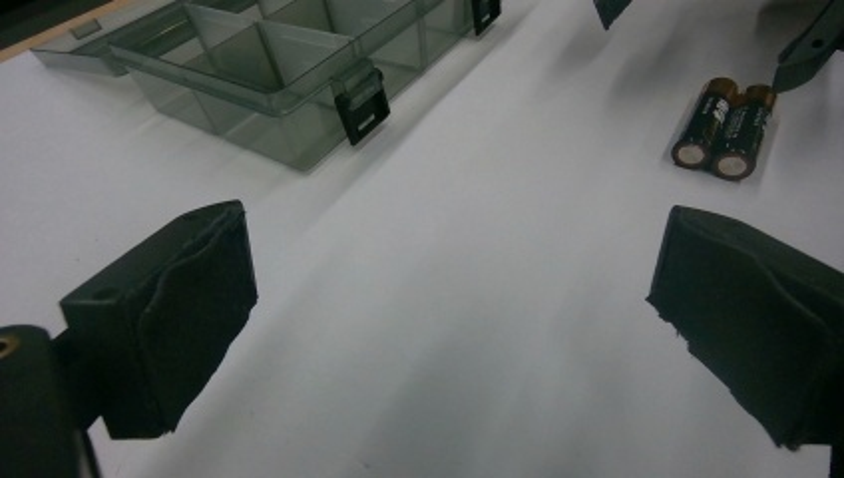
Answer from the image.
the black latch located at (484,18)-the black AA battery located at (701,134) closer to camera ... black AA battery
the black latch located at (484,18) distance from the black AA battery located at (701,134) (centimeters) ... 14.6
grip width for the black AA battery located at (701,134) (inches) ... 0.5
